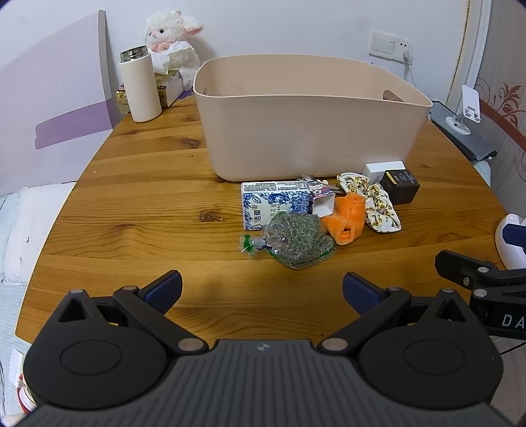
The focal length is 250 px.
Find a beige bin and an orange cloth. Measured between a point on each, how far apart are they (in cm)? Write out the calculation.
Beige bin: pixel (309, 131), depth ≈ 23.8 cm
Orange cloth: pixel (347, 218), depth ≈ 23.6 cm
Difference across the image ≈ 9.6 cm
Depth difference = 23.8 - 23.6 = 0.2 cm
Distance = √(difference across the image² + depth difference²) = √(9.6² + 0.2²) = 9.6 cm
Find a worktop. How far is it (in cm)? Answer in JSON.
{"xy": [148, 204], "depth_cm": 27.7}
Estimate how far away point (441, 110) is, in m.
0.610
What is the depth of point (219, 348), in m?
0.058
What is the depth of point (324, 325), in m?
0.186
